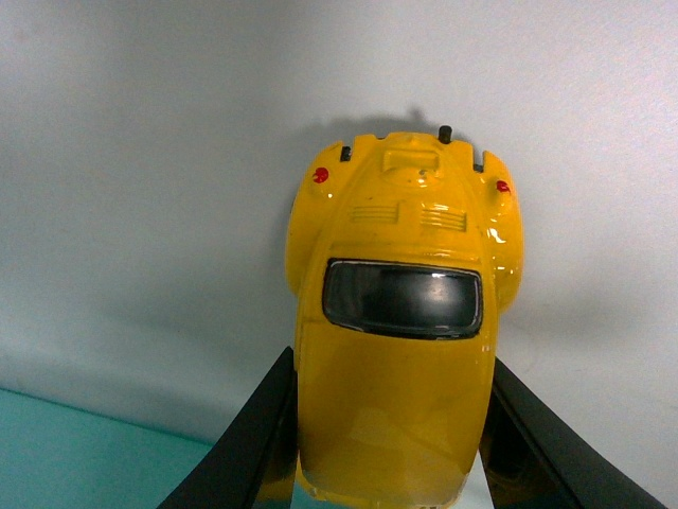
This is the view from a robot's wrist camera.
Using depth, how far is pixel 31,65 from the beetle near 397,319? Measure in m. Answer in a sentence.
As the crow flies, pixel 31,65 to the beetle near 397,319 is 0.107 metres.
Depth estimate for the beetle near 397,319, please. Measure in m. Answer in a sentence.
The z-distance from the camera to the beetle near 397,319 is 0.070 metres.
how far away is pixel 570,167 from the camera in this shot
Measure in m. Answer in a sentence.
The estimated depth of pixel 570,167 from the camera is 0.091 metres.
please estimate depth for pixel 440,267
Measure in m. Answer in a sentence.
The distance between the lens and pixel 440,267 is 0.070 metres.
